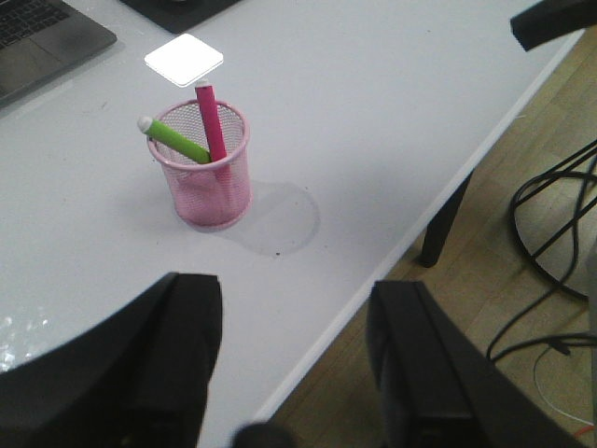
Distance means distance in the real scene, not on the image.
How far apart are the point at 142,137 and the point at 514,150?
140.0 centimetres

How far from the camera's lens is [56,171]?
50.4cm

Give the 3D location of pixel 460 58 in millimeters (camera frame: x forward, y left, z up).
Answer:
(625, -219, 197)

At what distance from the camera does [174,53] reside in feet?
2.055

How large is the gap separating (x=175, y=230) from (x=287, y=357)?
0.170 meters

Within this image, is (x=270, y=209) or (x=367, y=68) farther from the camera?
(x=367, y=68)

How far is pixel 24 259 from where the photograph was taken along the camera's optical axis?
44.0 centimetres

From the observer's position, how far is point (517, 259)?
52.29 inches

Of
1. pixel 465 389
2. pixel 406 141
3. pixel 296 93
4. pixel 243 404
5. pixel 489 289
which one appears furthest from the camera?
pixel 489 289

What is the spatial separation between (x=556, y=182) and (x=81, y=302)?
1508 millimetres

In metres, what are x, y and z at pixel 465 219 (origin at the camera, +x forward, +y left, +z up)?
(1.408, -0.508, -0.051)

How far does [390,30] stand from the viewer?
661mm

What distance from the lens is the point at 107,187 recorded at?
0.492 metres

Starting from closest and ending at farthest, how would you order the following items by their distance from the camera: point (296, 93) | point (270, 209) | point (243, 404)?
point (243, 404) → point (270, 209) → point (296, 93)

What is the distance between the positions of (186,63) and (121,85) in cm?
8.8

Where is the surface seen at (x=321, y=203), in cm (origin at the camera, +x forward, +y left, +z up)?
(48.3, -2.3, 0.0)

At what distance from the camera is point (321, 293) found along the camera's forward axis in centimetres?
42.2

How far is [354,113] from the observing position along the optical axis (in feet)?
1.844

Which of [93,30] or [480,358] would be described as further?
[93,30]

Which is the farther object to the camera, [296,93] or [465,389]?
[296,93]

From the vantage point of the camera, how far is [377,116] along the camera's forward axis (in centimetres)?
56.0

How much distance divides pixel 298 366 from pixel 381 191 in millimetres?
204

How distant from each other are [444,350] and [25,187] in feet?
1.695
